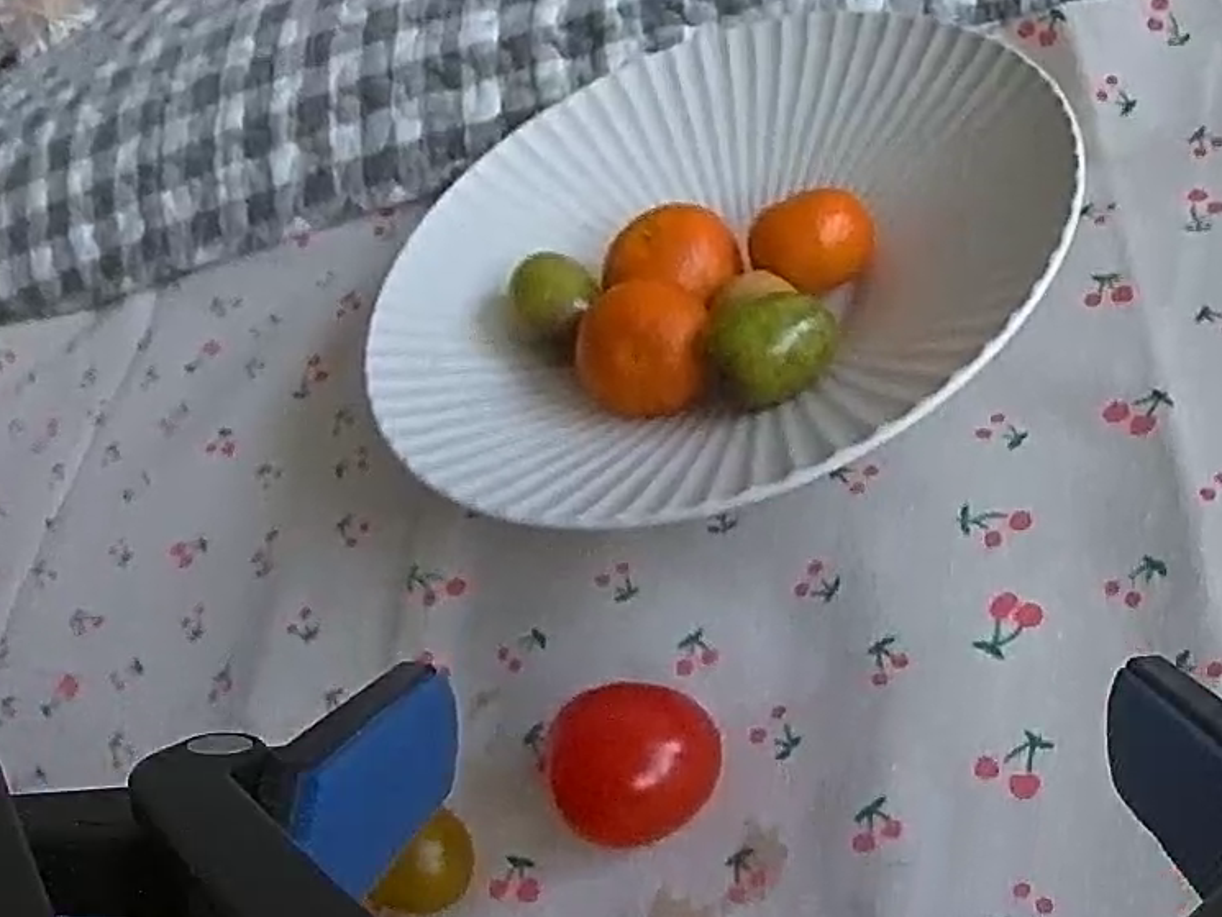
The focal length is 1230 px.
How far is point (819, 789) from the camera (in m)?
0.254
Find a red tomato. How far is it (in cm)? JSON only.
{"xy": [632, 757], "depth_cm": 24.7}
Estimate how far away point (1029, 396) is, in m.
0.315
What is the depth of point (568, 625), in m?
0.307
